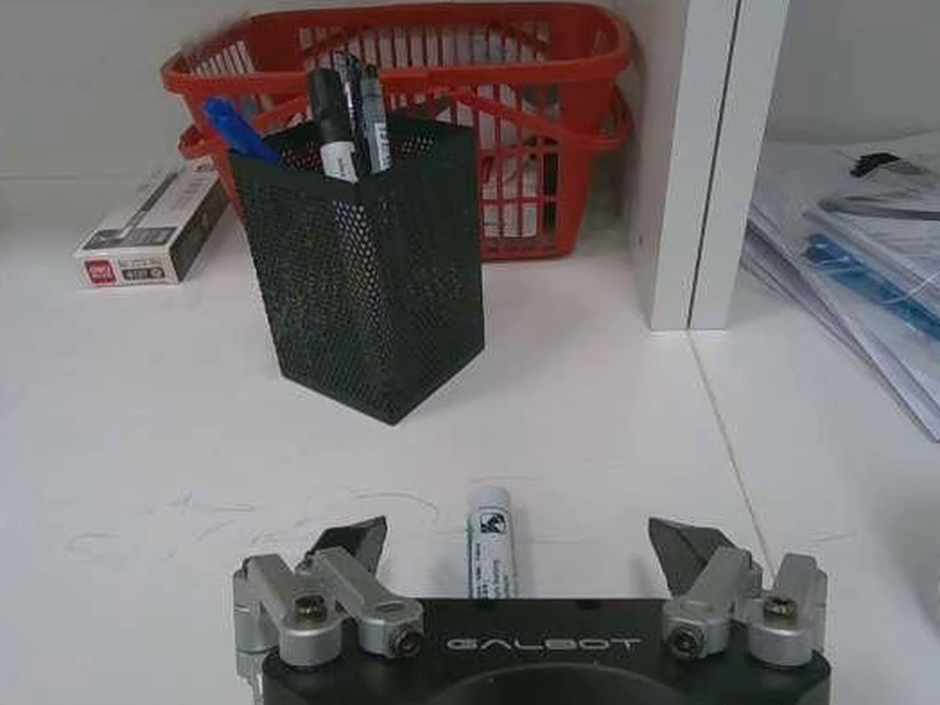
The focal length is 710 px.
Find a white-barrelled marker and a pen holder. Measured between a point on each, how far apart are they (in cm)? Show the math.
White-barrelled marker: pixel (490, 542), depth ≈ 22.8 cm
Pen holder: pixel (363, 264), depth ≈ 25.9 cm
Difference across the image ≈ 10.6 cm
Depth difference = 25.9 − 22.8 = 3.1 cm
Distance = √(difference across the image² + depth difference²) = √(10.6² + 3.1²) = 11.0 cm
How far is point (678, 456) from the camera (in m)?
0.279
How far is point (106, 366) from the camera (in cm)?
34.4
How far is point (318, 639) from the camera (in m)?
0.120
